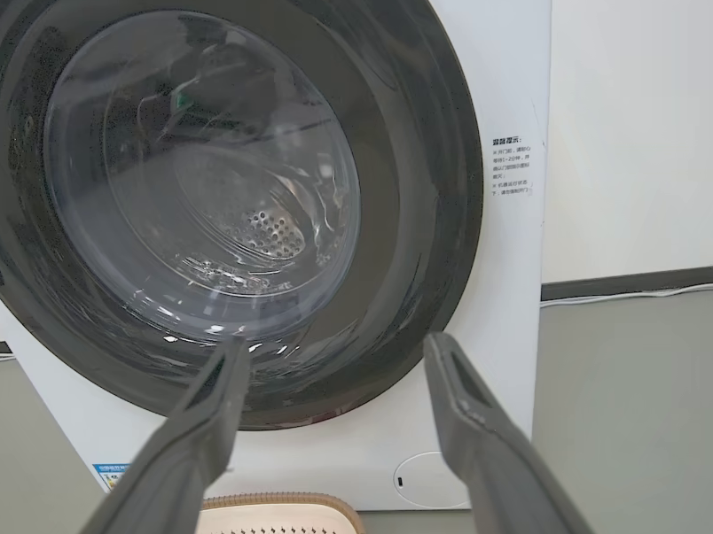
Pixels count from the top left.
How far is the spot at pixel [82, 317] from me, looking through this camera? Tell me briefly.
I'd estimate 17.0 inches.
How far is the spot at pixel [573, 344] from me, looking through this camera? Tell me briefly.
I'd estimate 33.2 inches.
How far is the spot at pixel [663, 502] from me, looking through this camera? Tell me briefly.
I'd estimate 22.0 inches.
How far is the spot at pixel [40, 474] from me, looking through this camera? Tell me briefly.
I'd estimate 29.9 inches.
